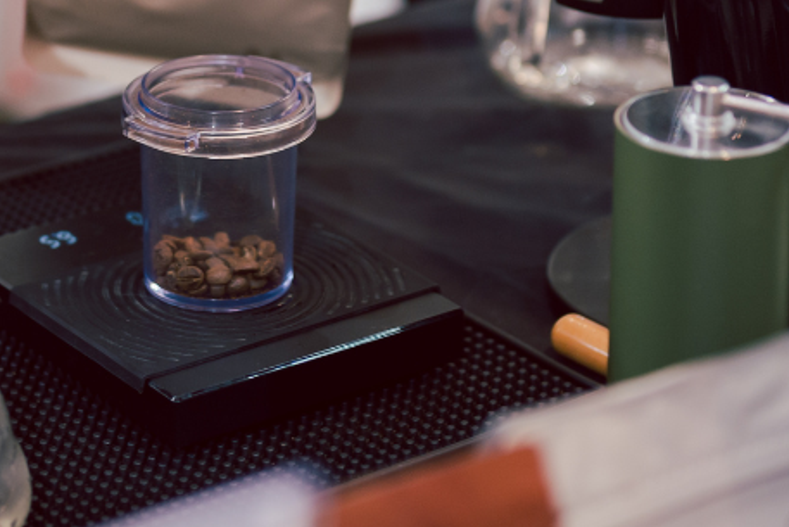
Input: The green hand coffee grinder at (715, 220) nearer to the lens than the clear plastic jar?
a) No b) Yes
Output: b
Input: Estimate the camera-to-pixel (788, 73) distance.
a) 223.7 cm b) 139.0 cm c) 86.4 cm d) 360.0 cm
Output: c
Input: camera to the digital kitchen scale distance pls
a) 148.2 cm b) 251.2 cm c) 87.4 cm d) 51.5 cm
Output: c
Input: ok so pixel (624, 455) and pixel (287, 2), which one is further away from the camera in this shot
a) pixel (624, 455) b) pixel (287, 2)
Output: b
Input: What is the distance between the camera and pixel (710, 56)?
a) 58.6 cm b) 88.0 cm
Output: b
